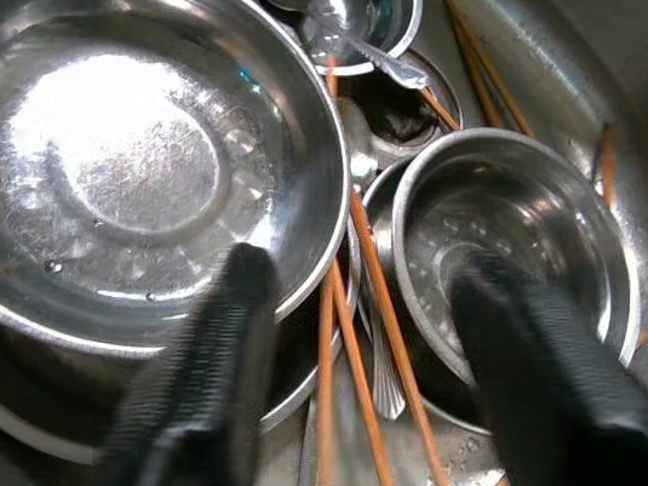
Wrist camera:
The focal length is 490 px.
Depth comparison between point <179, 120> and point <371, 203>: which is farther? point <371, 203>
Determine whether point <142, 216> or point <596, 295> is closer to the camera. point <142, 216>
Which is closer to where the photo was taken from, point <101, 251> or point <244, 187>? point <101, 251>
